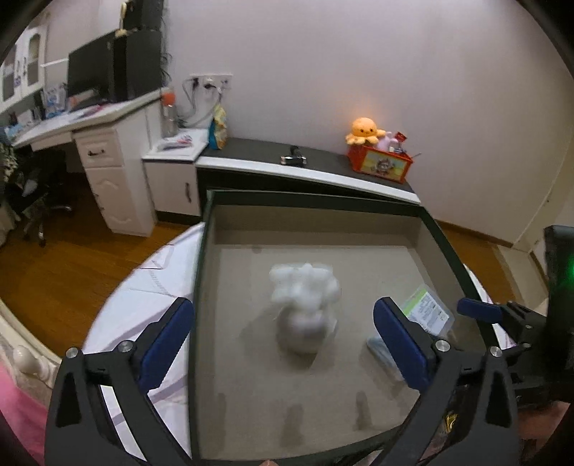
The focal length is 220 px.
how far away is the wide shallow tray seen at <315, 200> from the low dark-topped cabinet seen at <258, 150> -> about 98.8cm
Camera distance of the low dark-topped cabinet seen at <258, 150>? -> about 111.8cm
The white desk seen at <103, 154> vs the orange box seen at <380, 162>: is the first one nearer the camera? -> yes
Give me the range from the camera to the point at <131, 258>. -> about 99.2cm
I'm wondering how far the point at <236, 169> is from the orange box seen at <380, 162>. -> about 75.0cm
Range to the point at <208, 315>? -> about 17.4cm
